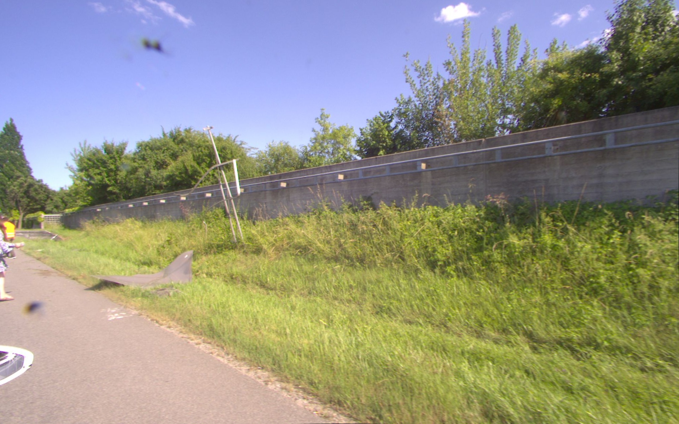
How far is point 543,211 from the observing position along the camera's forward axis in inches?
230

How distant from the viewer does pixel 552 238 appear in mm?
5108

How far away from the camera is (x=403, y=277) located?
625 cm

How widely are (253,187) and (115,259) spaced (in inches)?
228

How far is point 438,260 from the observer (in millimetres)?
6162

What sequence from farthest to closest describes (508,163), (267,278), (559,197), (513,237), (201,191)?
(201,191)
(267,278)
(508,163)
(559,197)
(513,237)

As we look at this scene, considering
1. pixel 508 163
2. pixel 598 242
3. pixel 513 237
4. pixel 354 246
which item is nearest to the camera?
pixel 598 242

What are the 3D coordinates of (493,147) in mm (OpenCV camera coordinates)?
(3016, -1338, 6837)

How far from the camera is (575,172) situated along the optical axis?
5.94 meters

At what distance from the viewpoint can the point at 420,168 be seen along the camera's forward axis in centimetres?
760

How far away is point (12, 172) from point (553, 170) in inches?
2528

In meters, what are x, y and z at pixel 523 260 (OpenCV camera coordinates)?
(2.81, 0.62, 5.31)

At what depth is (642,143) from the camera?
5.34m

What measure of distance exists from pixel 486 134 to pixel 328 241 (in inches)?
185

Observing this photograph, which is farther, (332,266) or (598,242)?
(332,266)

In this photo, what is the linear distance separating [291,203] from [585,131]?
7.83 meters

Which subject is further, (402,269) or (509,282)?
(402,269)

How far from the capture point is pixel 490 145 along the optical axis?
6.89 m

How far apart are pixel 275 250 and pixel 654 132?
309 inches

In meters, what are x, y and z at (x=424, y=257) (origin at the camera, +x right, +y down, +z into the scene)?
(1.58, 0.69, 6.45)

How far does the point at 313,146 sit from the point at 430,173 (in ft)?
23.6

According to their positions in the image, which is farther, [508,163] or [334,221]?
[334,221]

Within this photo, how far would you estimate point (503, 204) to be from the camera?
5.85 metres
